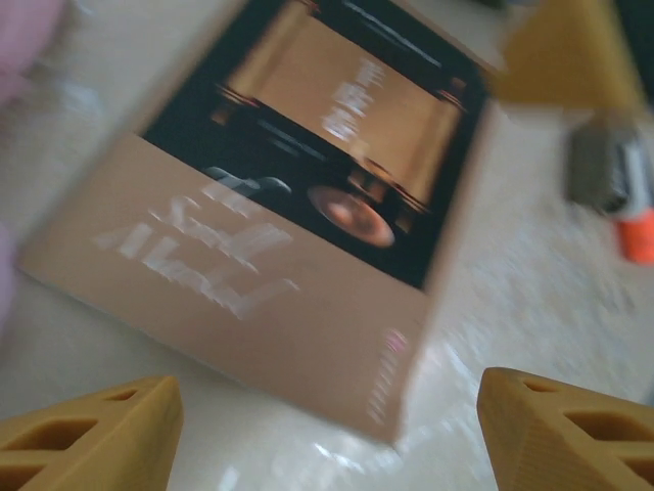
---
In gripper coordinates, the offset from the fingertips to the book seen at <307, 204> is 0.008m left, 0.013m up and 0.088m forward.
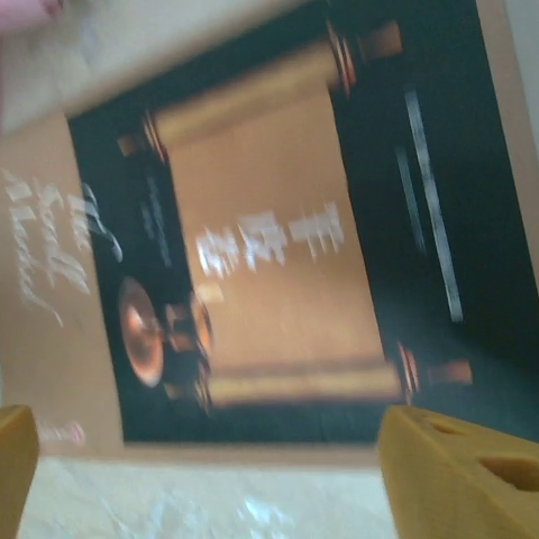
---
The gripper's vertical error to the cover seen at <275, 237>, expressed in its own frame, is 0.018m up.
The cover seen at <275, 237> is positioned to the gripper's right.
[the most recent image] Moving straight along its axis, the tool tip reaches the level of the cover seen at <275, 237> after 0.060m.
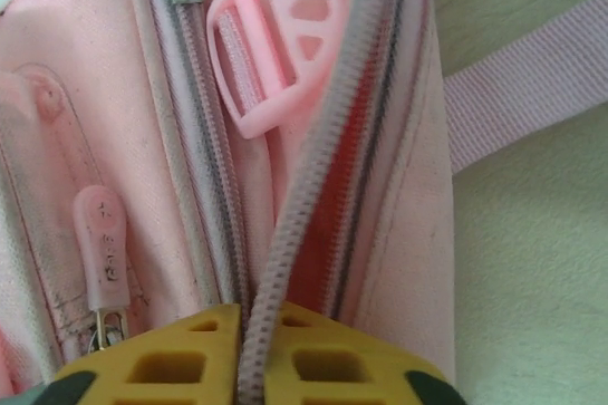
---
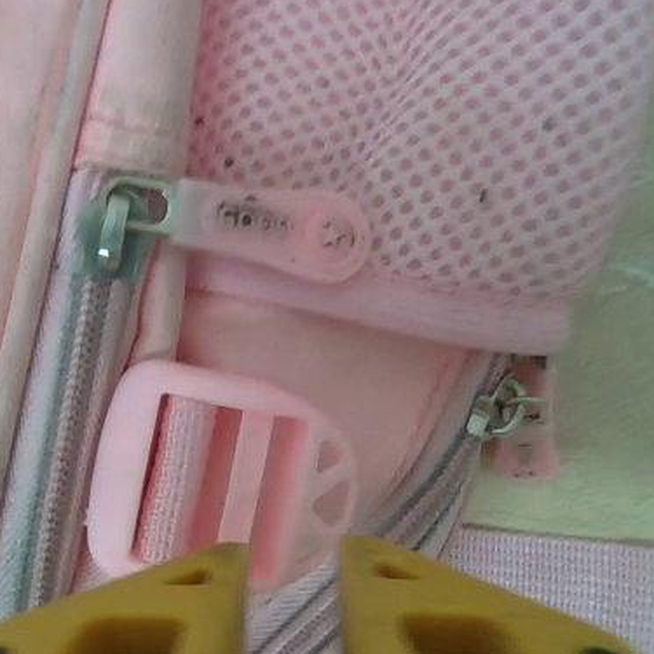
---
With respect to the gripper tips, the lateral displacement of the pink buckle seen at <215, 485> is 0.012m left.
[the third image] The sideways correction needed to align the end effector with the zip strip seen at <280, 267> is 0.005m right.
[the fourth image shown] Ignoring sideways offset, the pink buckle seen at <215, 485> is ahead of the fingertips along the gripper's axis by 0.012m.
